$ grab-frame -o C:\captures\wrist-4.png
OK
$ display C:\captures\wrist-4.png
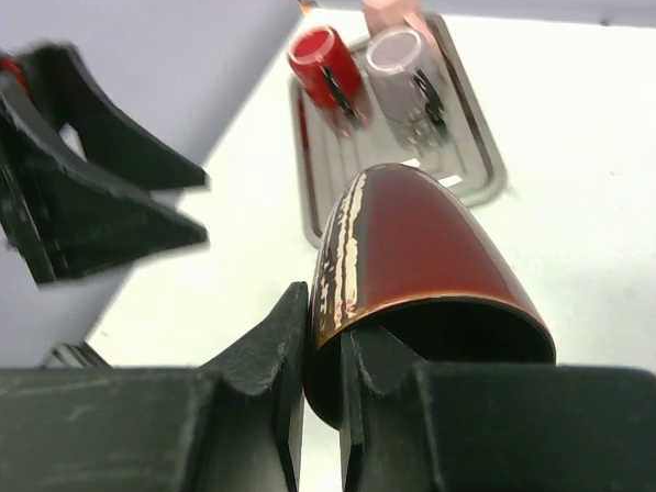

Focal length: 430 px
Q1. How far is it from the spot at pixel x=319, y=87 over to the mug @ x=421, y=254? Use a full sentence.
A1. The direct distance between the spot at pixel x=319, y=87 and the mug @ x=421, y=254 works out to 574 mm.

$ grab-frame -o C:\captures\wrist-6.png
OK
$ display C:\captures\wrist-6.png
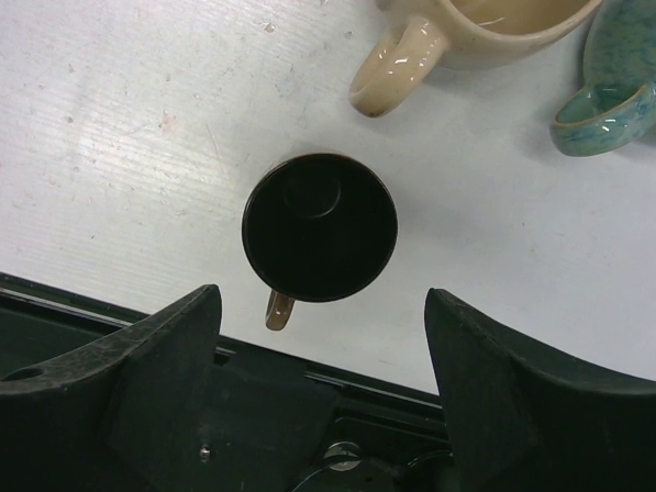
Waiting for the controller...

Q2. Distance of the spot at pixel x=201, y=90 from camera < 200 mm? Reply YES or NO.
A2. NO

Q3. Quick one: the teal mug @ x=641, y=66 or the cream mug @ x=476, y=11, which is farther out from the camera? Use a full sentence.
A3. Given the cream mug @ x=476, y=11 and the teal mug @ x=641, y=66, the farther one from the lens is the cream mug.

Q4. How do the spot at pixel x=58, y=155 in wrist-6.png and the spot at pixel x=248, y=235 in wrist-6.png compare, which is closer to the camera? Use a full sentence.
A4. Weighing the spot at pixel x=58, y=155 in wrist-6.png against the spot at pixel x=248, y=235 in wrist-6.png for camera distance, the nearer is the spot at pixel x=248, y=235 in wrist-6.png.

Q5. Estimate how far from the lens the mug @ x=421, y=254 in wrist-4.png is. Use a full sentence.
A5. The mug @ x=421, y=254 in wrist-4.png sits 110 mm from the camera.

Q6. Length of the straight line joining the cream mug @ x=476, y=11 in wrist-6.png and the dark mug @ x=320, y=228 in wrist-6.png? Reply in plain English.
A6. Straight-line distance, the cream mug @ x=476, y=11 in wrist-6.png to the dark mug @ x=320, y=228 in wrist-6.png: 145 mm.

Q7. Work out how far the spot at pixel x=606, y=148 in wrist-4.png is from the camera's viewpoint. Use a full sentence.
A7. The z-distance from the camera to the spot at pixel x=606, y=148 in wrist-4.png is 468 mm.

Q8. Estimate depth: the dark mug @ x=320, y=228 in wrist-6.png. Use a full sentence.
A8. Looking through the camera, the dark mug @ x=320, y=228 in wrist-6.png is about 259 mm away.

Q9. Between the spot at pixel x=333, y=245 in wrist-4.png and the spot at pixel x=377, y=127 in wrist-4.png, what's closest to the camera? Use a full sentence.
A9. Of the spot at pixel x=377, y=127 in wrist-4.png and the spot at pixel x=333, y=245 in wrist-4.png, the one nearer the lens is the spot at pixel x=333, y=245 in wrist-4.png.

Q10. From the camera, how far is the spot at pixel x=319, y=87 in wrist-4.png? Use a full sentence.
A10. Seen from the camera, the spot at pixel x=319, y=87 in wrist-4.png lies at a depth of 632 mm.

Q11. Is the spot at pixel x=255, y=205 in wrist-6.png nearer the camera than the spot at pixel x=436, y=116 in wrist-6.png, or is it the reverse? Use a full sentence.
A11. For the spot at pixel x=255, y=205 in wrist-6.png versus the spot at pixel x=436, y=116 in wrist-6.png, closer to the camera is the spot at pixel x=255, y=205 in wrist-6.png.

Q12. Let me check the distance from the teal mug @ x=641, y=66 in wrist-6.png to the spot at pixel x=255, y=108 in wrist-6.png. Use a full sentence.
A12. A straight line from the teal mug @ x=641, y=66 in wrist-6.png to the spot at pixel x=255, y=108 in wrist-6.png would be 192 mm long.

